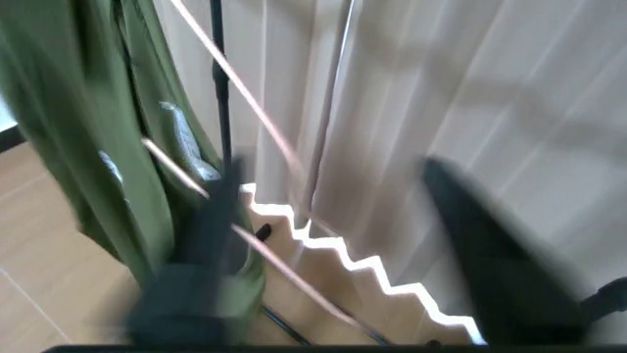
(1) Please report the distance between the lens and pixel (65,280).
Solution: About 40.6 in
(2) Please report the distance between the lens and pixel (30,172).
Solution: About 50.1 in
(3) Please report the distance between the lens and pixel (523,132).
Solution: About 22.9 in
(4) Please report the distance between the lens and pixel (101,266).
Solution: About 42.1 in
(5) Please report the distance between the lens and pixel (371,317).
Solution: About 41.7 in
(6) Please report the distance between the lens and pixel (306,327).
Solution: About 41.1 in
